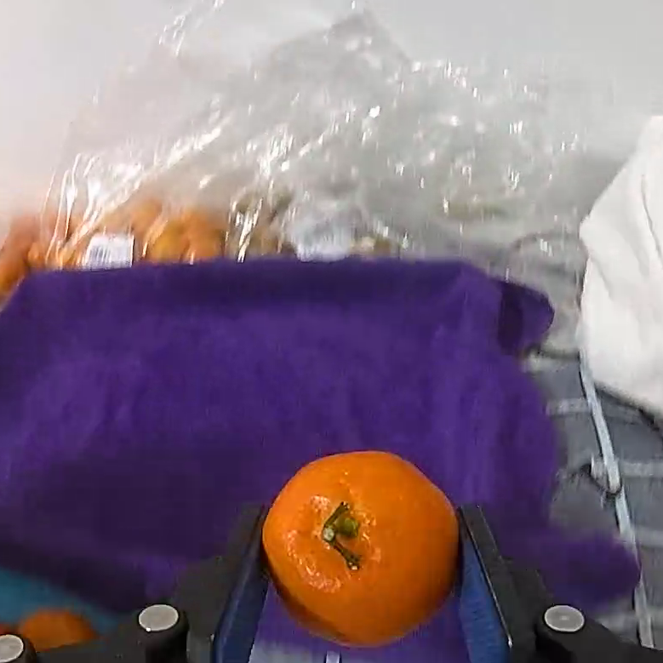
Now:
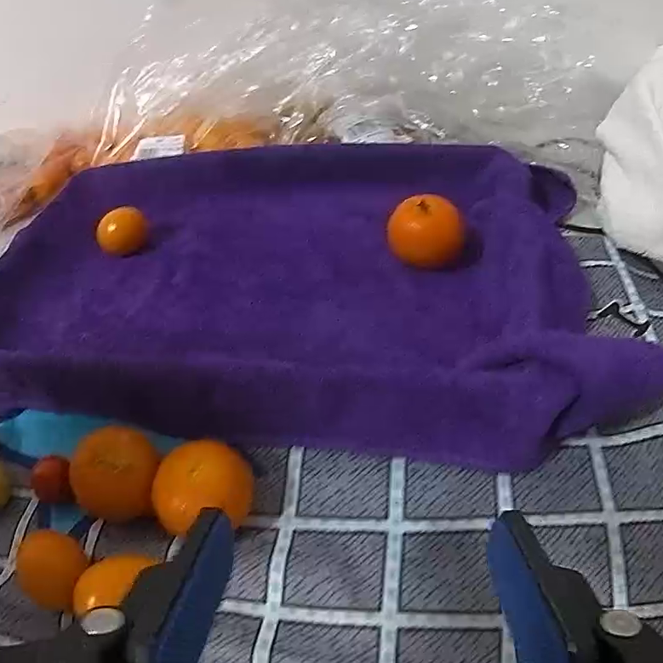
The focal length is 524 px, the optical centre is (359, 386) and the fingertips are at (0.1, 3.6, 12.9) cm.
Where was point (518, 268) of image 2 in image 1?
[479, 430]
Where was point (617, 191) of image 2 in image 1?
[599, 314]
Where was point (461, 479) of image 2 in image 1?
out of view
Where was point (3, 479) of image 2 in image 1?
out of view
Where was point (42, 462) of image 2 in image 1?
out of view
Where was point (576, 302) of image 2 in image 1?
[541, 471]
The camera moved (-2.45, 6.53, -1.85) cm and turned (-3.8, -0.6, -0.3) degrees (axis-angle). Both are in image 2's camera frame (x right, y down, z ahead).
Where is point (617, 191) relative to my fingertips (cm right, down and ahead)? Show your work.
Same point in image 1: (599, 314)
Lens distortion: too large to triangulate
Estimated depth: about 28.0 cm
Right of the camera: about 15.9 cm
Down from the camera: about -12.1 cm
Offset = (right, down, depth) - fingertips = (15.9, -12.1, 28.0) - (0.1, 3.6, 12.9) = (15.8, -15.7, 15.1) cm
Would the fingertips close on that exact spot? no
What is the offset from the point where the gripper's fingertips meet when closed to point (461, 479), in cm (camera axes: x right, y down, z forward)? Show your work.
Same point in image 1: out of view, so can't triangulate
Estimated depth: about 20.5 cm
Right of the camera = (x - centre x) * depth / focal length = (461 - 359) * 20.5 / 524 = 4.0 cm
Down from the camera = (y - centre y) * depth / focal length = (479 - 386) * 20.5 / 524 = 3.6 cm
Offset = (right, down, depth) - fingertips = (4.0, 3.6, 20.5) - (0.1, 3.6, 12.9) = (3.9, 0.0, 7.6) cm
Would the fingertips close on that exact spot? no
